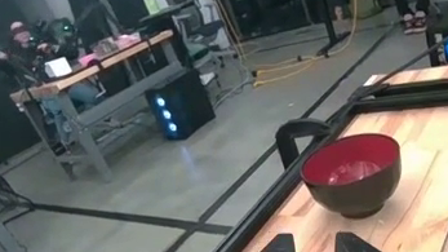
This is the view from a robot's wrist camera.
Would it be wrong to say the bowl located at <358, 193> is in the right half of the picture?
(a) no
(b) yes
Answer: a
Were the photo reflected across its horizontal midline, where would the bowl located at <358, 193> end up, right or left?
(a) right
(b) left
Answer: a
